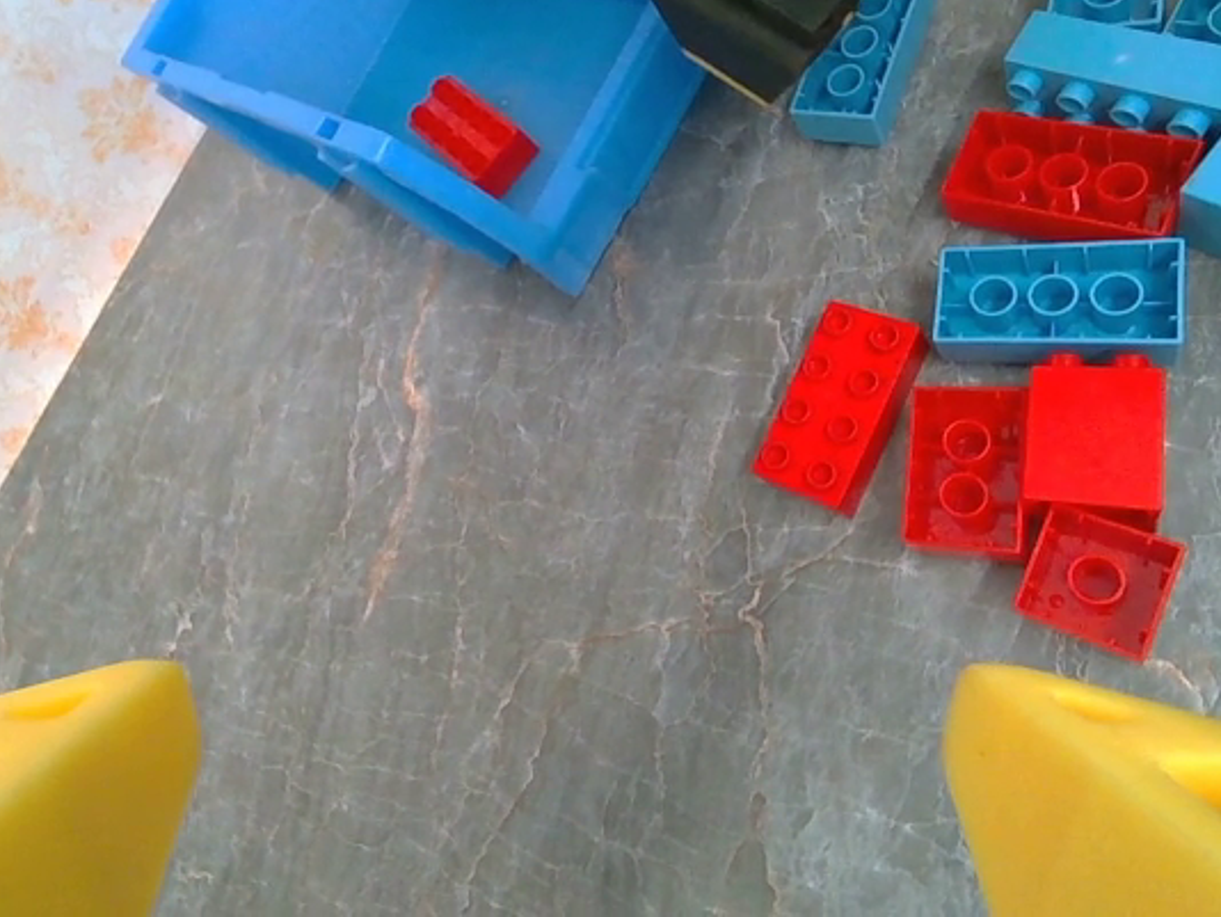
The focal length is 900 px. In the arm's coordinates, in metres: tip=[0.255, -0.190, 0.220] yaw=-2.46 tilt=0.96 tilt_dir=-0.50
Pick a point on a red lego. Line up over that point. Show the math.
Red lego: pixel (472, 131)
Spot straight below the gripper: (919, 736)
Offset right in the image ≈ -0.152 m
Offset up in the image ≈ 0.260 m
Image right, in the arm's axes = (cos(yaw), sin(yaw)) = (cos(-2.46), sin(-2.46)) = (-0.777, -0.630)
Image up, in the arm's axes = (-sin(yaw), cos(yaw)) = (0.630, -0.777)
Move = offset right * image right + offset up * image up = -0.152 * (-0.777, -0.630) + 0.260 * (0.630, -0.777) = (0.282, -0.106) m
New position = tip + move = (0.255, -0.190) + (0.282, -0.106) = (0.537, -0.296) m
Distance to move = sqrt(0.282^2 + (-0.106)^2) = 0.301 m
Lined up already (within 0.02 m)? 0.301 >= 0.02, so no
